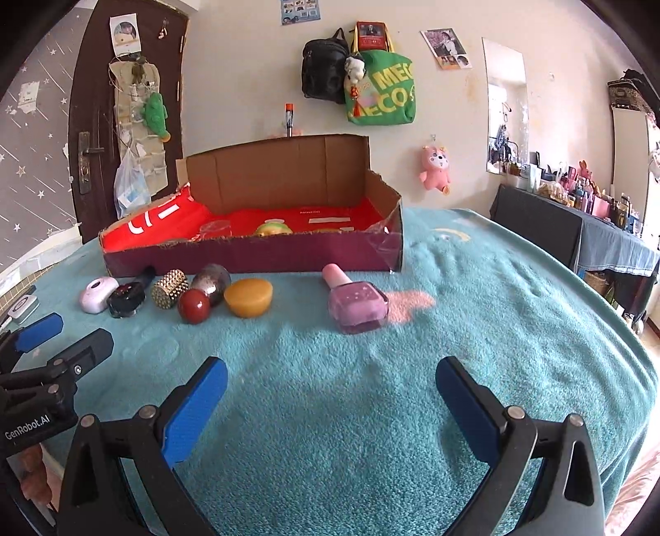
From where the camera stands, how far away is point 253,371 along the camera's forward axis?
0.438 feet

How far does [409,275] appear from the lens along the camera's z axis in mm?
228

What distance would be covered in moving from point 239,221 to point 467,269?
34.6cm

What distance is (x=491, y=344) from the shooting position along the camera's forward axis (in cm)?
14.0

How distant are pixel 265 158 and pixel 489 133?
4.226ft

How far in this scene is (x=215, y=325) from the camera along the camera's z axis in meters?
0.169

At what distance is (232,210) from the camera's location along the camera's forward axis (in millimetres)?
456

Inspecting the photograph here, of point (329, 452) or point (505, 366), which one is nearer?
point (329, 452)

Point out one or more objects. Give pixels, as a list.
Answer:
- dark table (577,231)

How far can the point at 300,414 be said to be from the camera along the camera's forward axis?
0.356 ft

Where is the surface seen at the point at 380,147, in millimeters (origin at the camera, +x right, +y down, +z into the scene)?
(253, -697, 1120)

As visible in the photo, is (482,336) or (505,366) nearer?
(505,366)

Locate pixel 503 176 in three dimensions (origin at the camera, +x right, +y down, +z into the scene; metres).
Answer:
(0.979, -0.623, 1.092)

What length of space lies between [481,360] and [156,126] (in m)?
1.405

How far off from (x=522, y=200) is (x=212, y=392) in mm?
1356

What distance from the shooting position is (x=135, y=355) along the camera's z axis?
136mm

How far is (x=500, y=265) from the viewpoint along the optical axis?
24.5 centimetres

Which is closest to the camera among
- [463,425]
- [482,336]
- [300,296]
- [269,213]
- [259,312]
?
[463,425]
